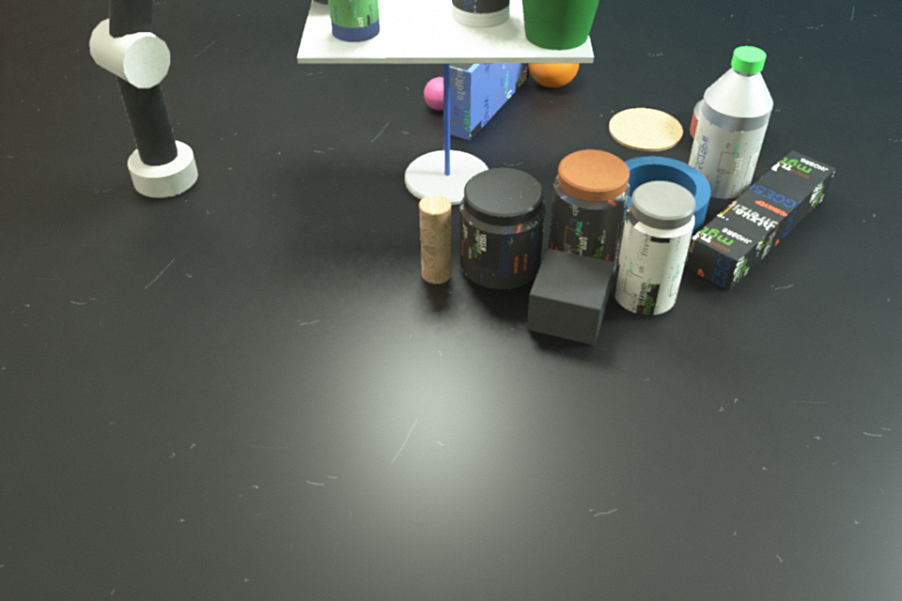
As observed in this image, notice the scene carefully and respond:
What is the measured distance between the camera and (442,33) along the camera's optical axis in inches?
33.36

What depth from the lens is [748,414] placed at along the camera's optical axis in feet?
2.477

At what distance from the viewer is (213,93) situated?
3.725ft

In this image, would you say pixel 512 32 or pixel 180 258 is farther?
pixel 180 258

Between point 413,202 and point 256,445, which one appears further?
point 413,202

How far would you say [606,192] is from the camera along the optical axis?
0.788m

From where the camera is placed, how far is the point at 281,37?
1243 mm

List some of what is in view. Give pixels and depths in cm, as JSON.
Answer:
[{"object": "cylinder", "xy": [435, 238], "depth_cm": 83.3}, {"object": "coaster", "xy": [645, 130], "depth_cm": 106.2}]

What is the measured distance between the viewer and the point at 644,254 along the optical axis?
78.6cm

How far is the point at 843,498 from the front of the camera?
27.34 inches

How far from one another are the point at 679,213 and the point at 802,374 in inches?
7.34

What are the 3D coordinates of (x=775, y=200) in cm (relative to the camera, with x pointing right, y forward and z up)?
(33.5, 90.4, 10.3)

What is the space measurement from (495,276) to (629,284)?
0.127 meters

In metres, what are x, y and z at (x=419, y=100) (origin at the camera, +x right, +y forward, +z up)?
(-0.040, 1.122, 0.257)

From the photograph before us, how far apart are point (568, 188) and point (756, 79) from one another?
24.1 centimetres

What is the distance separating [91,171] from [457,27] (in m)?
0.465

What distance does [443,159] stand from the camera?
39.93 inches
